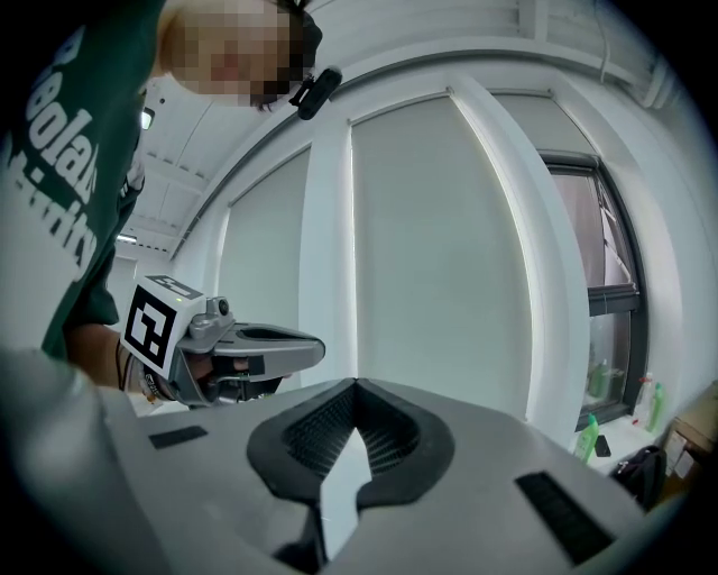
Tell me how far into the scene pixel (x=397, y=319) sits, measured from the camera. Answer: I'd estimate 27.7 in.
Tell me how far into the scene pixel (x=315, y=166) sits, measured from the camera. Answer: I'd estimate 32.8 in.
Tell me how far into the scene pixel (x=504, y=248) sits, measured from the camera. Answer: I'd estimate 21.3 in.
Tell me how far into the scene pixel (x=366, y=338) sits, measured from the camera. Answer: I'd estimate 29.6 in.
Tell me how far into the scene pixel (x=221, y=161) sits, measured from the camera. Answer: I'd estimate 47.7 in.
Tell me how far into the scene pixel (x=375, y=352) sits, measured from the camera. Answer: I'd estimate 28.6 in.
